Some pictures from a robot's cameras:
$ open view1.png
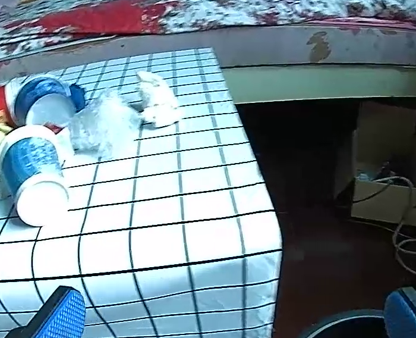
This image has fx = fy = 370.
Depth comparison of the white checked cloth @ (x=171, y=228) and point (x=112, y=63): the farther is point (x=112, y=63).
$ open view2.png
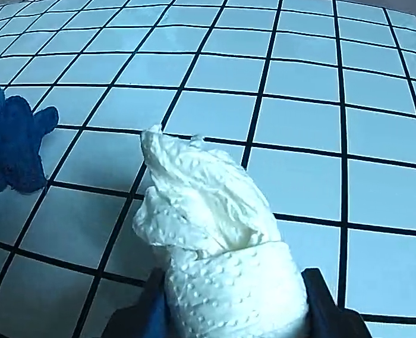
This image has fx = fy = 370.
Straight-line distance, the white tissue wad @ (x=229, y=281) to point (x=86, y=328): 6.5 cm.
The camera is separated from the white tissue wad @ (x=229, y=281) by 8.7 cm.
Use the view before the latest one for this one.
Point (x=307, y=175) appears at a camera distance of 104.4 cm.
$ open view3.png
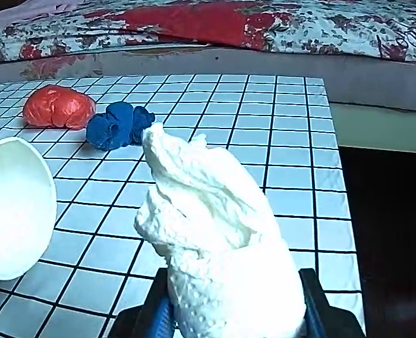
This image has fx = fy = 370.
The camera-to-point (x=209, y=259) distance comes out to 9.0 cm.
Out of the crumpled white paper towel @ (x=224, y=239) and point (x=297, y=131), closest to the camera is the crumpled white paper towel @ (x=224, y=239).
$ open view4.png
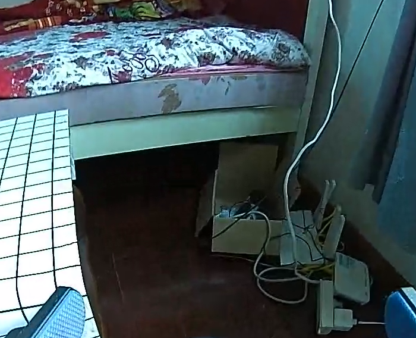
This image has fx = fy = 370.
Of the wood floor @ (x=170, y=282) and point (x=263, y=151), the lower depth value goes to the wood floor @ (x=170, y=282).
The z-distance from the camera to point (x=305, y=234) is 100.6 cm.
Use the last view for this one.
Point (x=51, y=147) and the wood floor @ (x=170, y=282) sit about 48.2 cm from each other.
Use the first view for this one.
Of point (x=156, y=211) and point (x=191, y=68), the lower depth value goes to point (x=156, y=211).
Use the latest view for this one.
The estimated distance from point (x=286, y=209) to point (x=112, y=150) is 48.1 cm.
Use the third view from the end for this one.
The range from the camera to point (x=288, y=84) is 19.9 cm.
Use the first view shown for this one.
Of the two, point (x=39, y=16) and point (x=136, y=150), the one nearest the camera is point (x=136, y=150).
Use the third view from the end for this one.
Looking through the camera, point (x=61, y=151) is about 17.9 cm away.
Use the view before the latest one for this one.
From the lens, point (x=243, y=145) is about 39.3 cm away.
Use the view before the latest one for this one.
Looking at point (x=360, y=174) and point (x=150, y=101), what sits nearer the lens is point (x=150, y=101).
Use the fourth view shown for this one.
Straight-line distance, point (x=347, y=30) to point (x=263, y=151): 45.4 cm.
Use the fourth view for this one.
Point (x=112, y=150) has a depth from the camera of 94.4 cm.
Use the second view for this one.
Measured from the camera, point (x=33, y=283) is 13.1 cm away.
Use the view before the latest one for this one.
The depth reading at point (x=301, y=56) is 60.6 cm.
